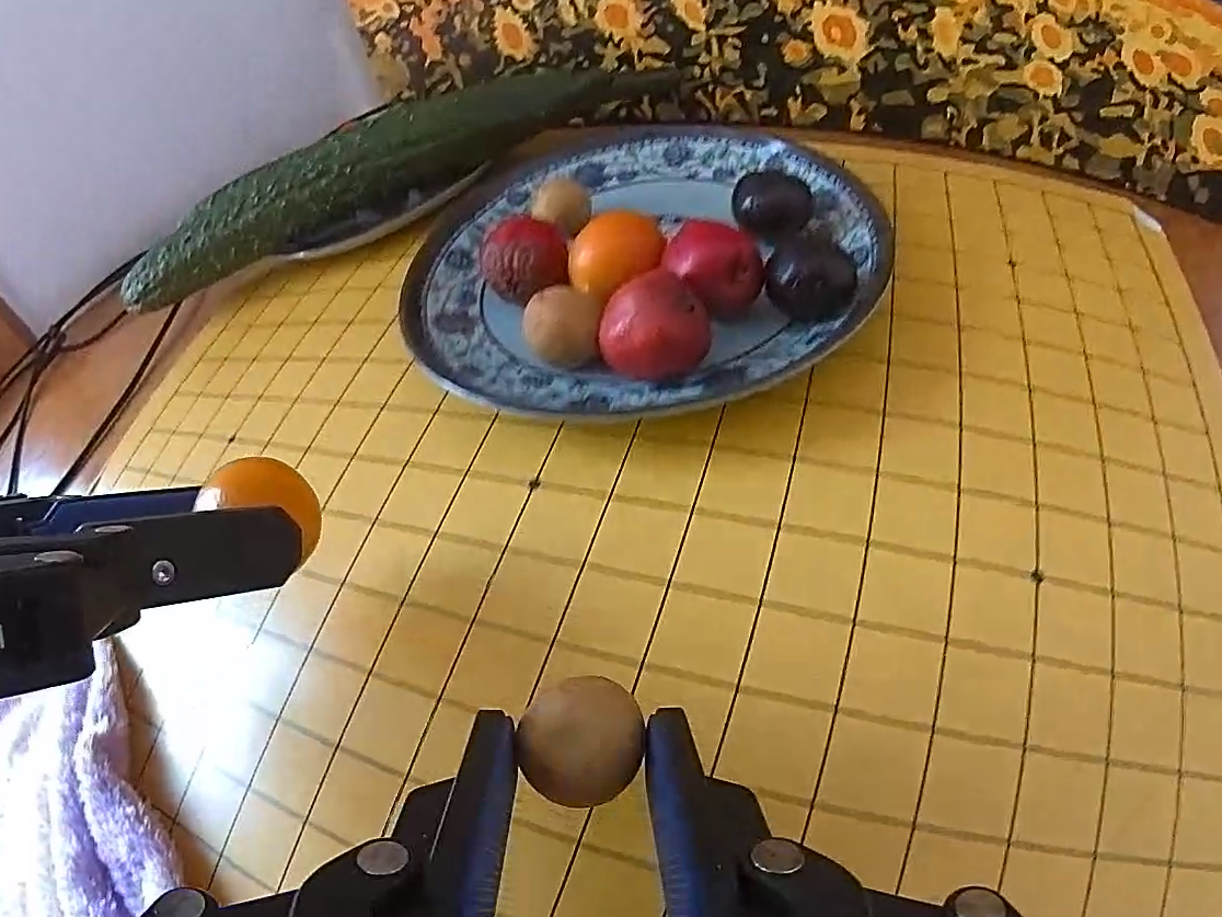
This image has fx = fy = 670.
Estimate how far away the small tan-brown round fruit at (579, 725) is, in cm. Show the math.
Physical span ≈ 2.4 cm
Edges: (579, 676), (579, 810)
Span in pixels = 810 - 676 = 134 px
Depth = focal length * physical span / span in pixels = 670 * 2.4 / 134 = 12.0 cm
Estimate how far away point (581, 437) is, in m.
0.199
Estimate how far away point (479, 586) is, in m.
0.181
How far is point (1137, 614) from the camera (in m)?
0.131
